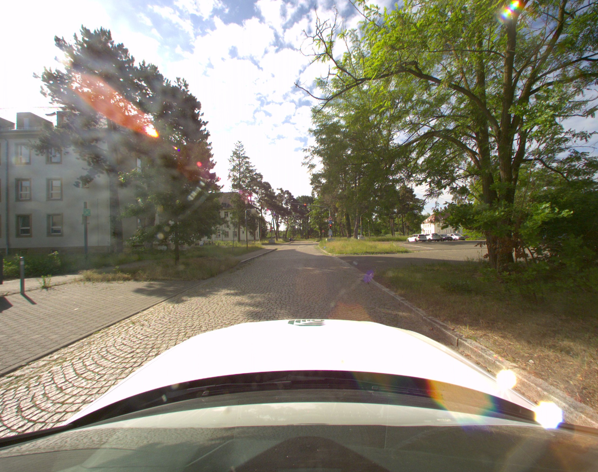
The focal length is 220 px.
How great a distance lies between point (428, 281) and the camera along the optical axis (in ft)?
19.3

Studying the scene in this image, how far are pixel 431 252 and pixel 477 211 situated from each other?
49.5ft

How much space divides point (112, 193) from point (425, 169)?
23380 millimetres

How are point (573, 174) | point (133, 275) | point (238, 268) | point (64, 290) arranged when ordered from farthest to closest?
point (238, 268)
point (133, 275)
point (64, 290)
point (573, 174)

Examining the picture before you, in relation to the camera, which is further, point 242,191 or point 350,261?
point 242,191

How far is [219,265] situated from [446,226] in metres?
9.56

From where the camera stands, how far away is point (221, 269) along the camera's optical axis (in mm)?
10919

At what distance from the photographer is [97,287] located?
758 cm

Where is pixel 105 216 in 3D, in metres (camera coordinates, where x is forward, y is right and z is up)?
(21.62, -19.14, 1.77)

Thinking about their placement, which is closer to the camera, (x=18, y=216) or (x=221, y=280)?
(x=221, y=280)

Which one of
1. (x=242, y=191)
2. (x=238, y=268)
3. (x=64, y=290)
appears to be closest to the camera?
(x=64, y=290)

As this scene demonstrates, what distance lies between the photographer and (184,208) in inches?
452

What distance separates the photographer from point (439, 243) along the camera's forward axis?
2827cm

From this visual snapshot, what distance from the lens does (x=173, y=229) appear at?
10460mm

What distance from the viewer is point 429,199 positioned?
28.5 feet

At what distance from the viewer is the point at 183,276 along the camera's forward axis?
9.32m

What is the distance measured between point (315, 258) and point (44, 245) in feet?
87.2

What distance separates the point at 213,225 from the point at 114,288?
693 cm

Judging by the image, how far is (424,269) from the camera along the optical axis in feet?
25.9

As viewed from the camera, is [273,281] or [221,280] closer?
[273,281]

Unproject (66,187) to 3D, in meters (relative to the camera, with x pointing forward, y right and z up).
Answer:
(21.71, -22.99, 4.55)

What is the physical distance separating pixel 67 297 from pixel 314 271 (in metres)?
7.92

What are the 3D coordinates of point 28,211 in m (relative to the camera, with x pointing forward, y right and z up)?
(21.65, -26.59, 2.20)
